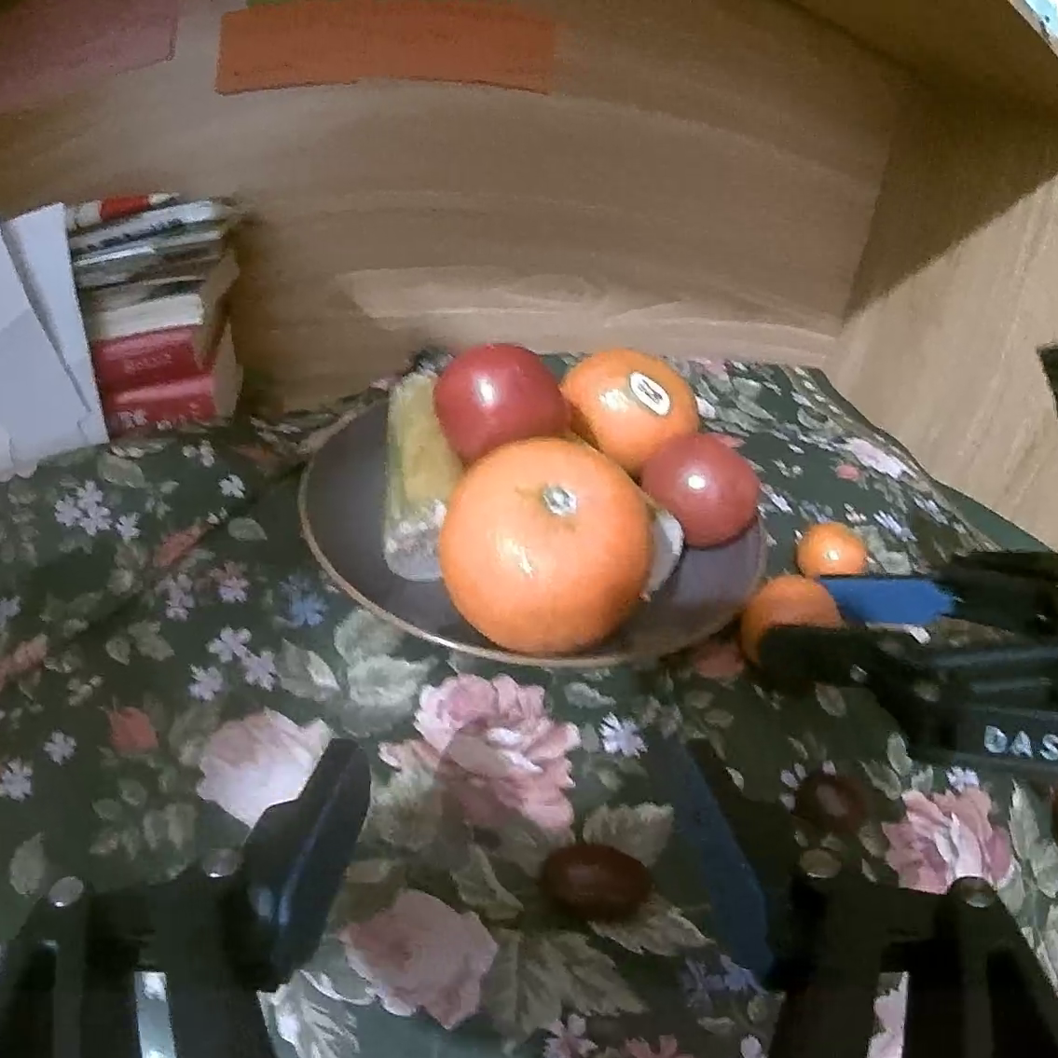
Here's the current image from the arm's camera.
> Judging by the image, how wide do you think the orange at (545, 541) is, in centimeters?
Close to 6.0 cm.
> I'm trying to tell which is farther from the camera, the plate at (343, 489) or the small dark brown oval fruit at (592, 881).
It would be the plate.
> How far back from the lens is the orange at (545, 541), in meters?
Roughly 0.147 m.
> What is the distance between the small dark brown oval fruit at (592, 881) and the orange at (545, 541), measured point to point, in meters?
0.086 m
